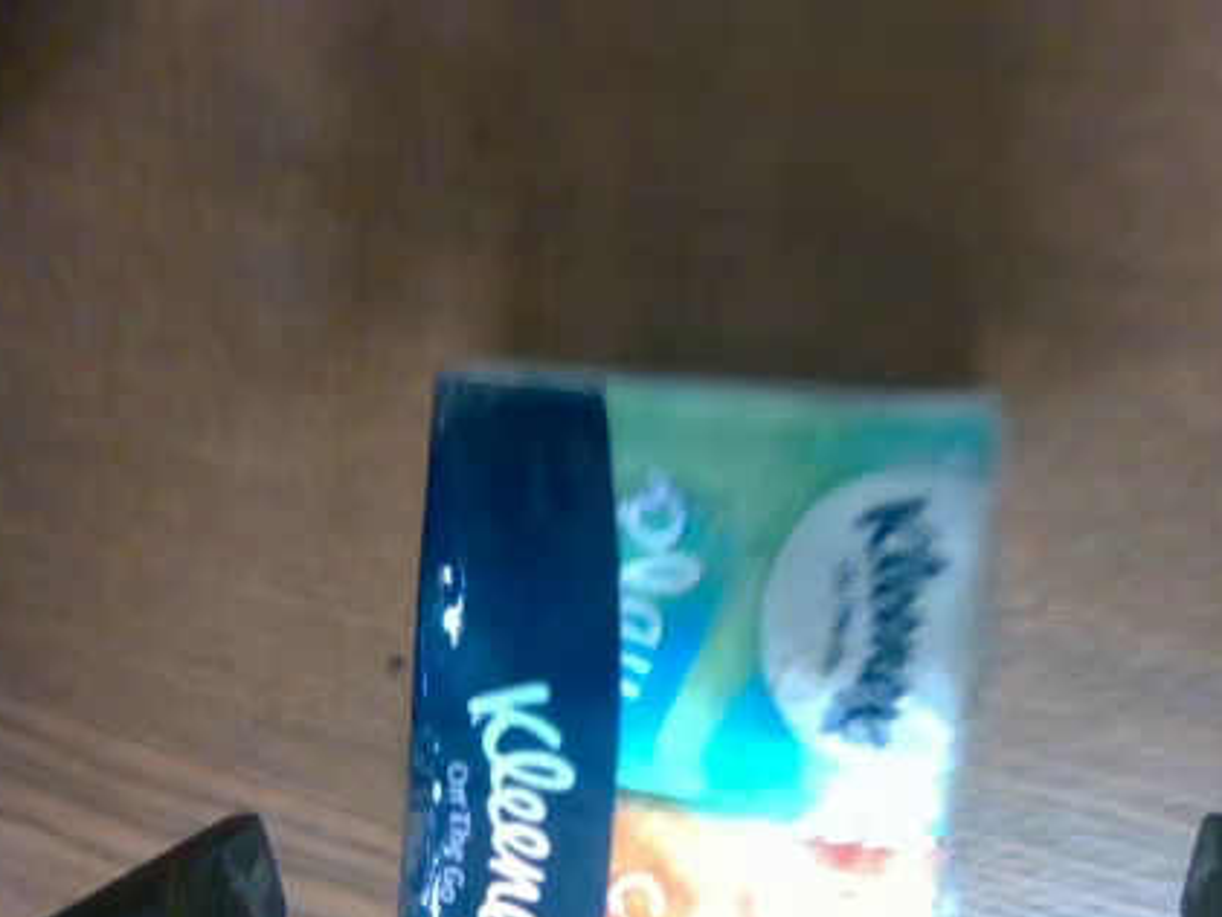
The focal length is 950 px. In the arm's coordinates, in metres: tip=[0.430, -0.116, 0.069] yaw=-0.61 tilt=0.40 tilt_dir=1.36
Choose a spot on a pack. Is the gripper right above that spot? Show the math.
Pack: at (686, 758)
Going straight down, the gripper lands at: (767, 789)
Offset right in the image ≈ -0.010 m
Offset up in the image ≈ 0.003 m
Image right, in the arm's axes = (cos(yaw), sin(yaw)) = (cos(-0.61), sin(-0.61)) = (0.820, -0.573)
Image up, in the arm's axes = (-sin(yaw), cos(yaw)) = (0.573, 0.820)
Move = offset right × image right + offset up × image up = -0.010 × (0.820, -0.573) + 0.003 × (0.573, 0.820) = (-0.006, 0.008) m
Target = tip + move = (0.430, -0.116) + (-0.006, 0.008) = (0.424, -0.108) m
Distance to move = √((-0.006)² + 0.008²) = 0.010 m
Lined up (within 0.02 m)? 0.010 < 0.02, so yes
